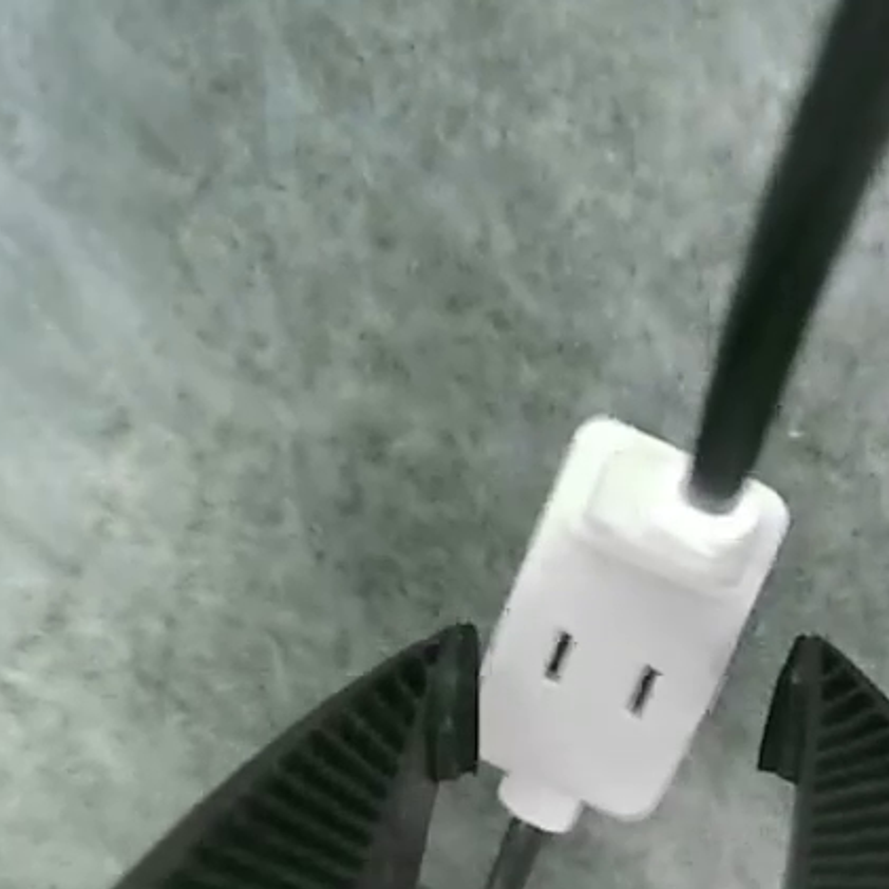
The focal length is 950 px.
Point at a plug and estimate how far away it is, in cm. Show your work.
Pixel: (628, 611)
Endpoints: (508, 595), (720, 685)
Apparent span = sqrt((720 - 508)**2 + (685 - 595)**2) = 230 px
Physical span ~ 2.9 cm
Distance = focal length * physical span / apparent span = 950 * 2.9 / 230 = 12.0 cm
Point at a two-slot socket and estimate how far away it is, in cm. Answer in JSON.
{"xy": [640, 695], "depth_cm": 12.2}
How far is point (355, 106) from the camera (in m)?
0.138
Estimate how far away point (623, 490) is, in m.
0.115
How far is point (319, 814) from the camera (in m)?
0.094
